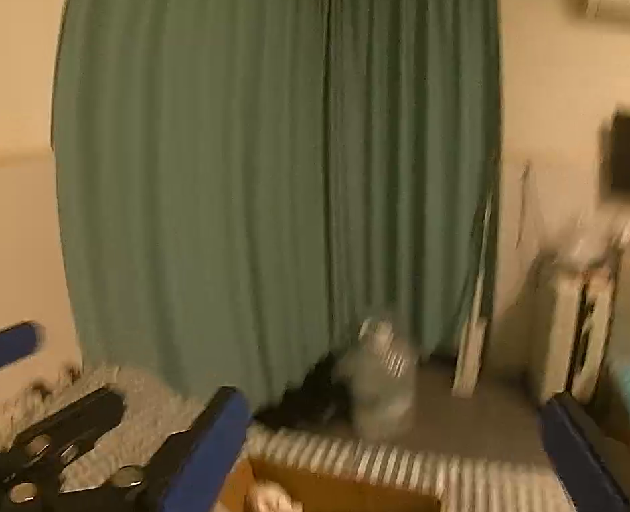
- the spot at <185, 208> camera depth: 1.251 meters
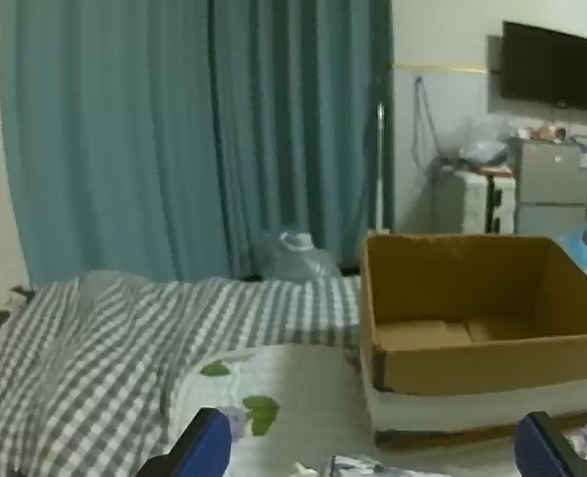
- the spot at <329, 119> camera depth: 2.183 meters
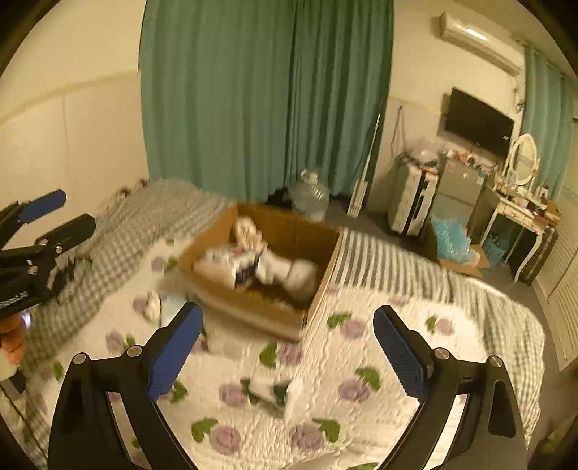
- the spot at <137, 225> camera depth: 0.486 meters
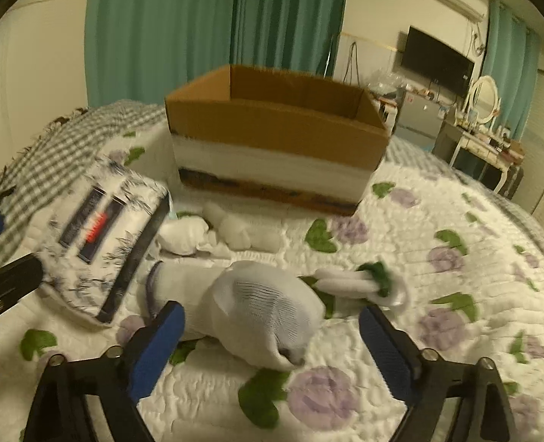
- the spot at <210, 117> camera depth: 0.198 meters
